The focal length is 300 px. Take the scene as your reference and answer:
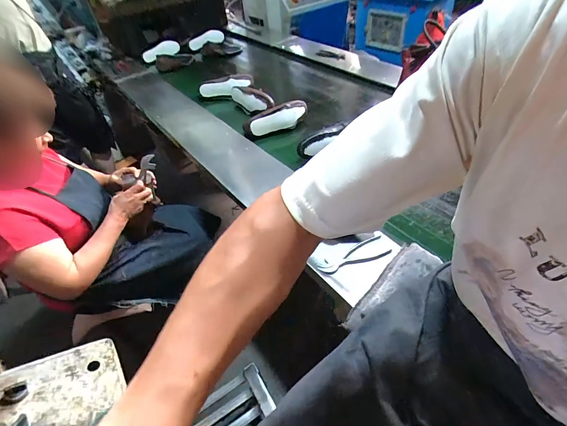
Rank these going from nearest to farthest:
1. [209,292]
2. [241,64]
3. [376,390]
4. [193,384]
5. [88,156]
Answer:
[193,384] < [209,292] < [376,390] < [88,156] < [241,64]

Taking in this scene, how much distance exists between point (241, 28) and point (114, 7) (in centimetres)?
100.4

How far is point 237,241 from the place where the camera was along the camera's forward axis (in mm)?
271

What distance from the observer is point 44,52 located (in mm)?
1333

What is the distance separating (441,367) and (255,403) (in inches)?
28.43

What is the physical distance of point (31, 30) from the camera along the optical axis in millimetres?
1261

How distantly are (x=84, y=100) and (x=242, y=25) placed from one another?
52.56 inches

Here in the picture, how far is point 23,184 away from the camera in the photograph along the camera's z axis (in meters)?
0.84

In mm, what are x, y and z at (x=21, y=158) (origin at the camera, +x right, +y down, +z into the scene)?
(-693, -144, 800)

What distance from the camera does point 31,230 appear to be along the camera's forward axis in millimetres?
755

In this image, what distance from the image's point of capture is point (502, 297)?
0.29 meters

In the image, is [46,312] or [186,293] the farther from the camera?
[46,312]

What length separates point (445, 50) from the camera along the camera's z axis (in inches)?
9.17

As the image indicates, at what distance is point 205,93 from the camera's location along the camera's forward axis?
1514 millimetres

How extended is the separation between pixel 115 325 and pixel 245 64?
1746 millimetres

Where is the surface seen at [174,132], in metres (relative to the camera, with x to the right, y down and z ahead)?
(-0.586, -0.430, 1.622)

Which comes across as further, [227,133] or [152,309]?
[227,133]

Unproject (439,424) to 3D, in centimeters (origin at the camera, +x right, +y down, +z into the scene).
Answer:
(22.4, 30.4, 43.6)

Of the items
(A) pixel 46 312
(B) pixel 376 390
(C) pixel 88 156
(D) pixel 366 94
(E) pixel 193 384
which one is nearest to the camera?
(E) pixel 193 384

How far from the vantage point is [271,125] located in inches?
49.68

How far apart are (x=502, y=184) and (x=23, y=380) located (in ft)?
2.50

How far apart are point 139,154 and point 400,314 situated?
2349 mm

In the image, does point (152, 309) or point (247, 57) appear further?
point (247, 57)
